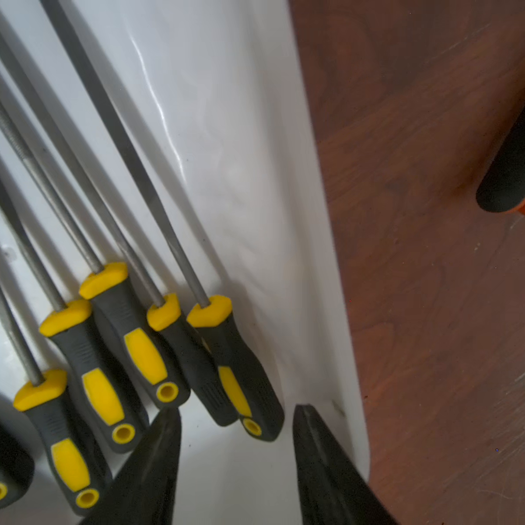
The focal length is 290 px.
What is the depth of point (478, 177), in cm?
15.5
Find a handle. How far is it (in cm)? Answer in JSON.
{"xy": [246, 383], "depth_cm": 11.6}
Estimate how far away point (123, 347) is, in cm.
10.9
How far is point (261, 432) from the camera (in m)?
0.121
